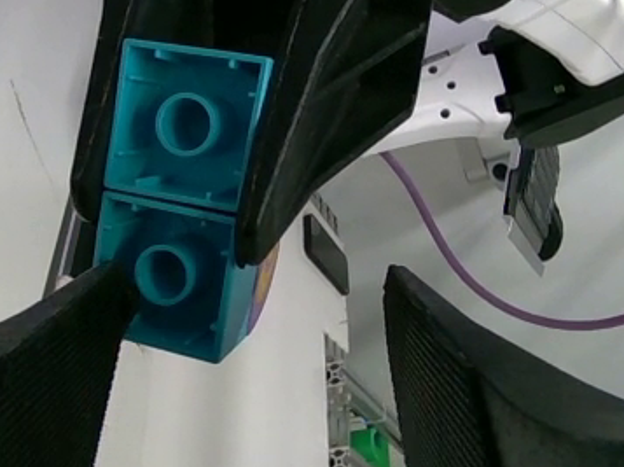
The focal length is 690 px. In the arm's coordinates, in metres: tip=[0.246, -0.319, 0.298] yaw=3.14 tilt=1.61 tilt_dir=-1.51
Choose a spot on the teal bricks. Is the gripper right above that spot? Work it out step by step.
Teal bricks: pixel (180, 207)
Spot straight below the gripper: (250, 274)
Gap right in the picture ≈ -0.023 m
Gap up in the picture ≈ 0.003 m
Picture right, in the arm's axes = (cos(yaw), sin(yaw)) = (cos(3.14), sin(3.14)) = (-1.000, 0.002)
Picture up, in the arm's axes = (-sin(yaw), cos(yaw)) = (-0.002, -1.000)
Move = gap right × picture right + gap up × picture up = -0.023 × (-1.000, 0.002) + 0.003 × (-0.002, -1.000) = (0.023, -0.003) m
Goal = tip + move = (0.246, -0.319) + (0.023, -0.003) = (0.269, -0.322) m
Distance to move = √(0.023² + (-0.003)²) = 0.023 m
Lined up (within 0.02 m)? 0.023 ≥ 0.02, so no
